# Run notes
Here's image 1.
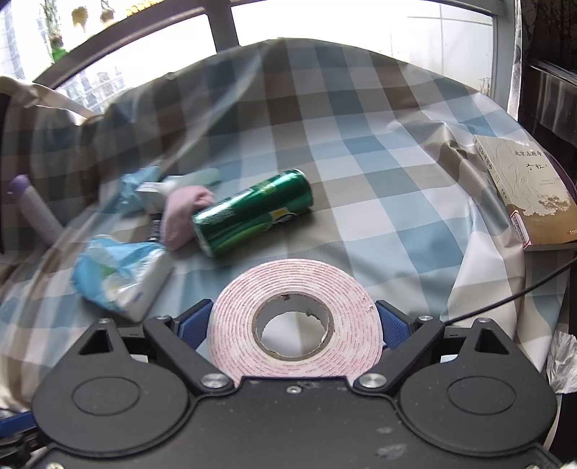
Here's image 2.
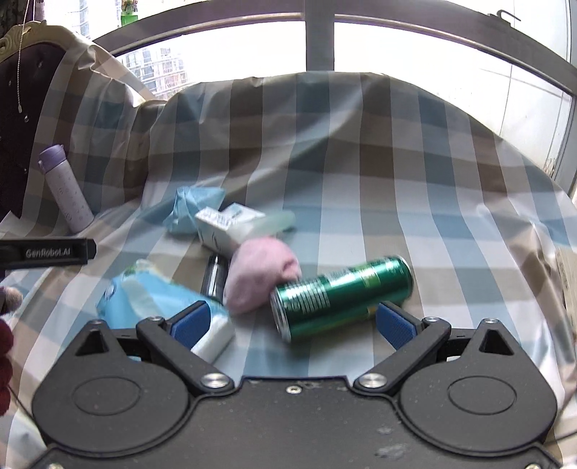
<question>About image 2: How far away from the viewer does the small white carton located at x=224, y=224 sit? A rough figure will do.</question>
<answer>It's 0.32m away.</answer>
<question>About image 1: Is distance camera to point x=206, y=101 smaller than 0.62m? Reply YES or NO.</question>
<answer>YES.</answer>
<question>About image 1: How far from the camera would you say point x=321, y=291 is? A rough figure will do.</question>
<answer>Maybe 0.14m.</answer>
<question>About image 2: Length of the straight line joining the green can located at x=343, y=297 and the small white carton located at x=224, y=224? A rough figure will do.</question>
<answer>I get 0.17m.</answer>
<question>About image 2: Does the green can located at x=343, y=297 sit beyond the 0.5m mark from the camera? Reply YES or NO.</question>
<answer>NO.</answer>
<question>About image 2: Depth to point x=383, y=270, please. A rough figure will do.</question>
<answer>It's 0.25m away.</answer>
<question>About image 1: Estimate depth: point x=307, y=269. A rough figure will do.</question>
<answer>Approximately 0.15m.</answer>
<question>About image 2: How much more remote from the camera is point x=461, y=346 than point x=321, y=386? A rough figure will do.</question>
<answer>Looks like 0.02m.</answer>
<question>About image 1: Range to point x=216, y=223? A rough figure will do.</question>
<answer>Approximately 0.28m.</answer>
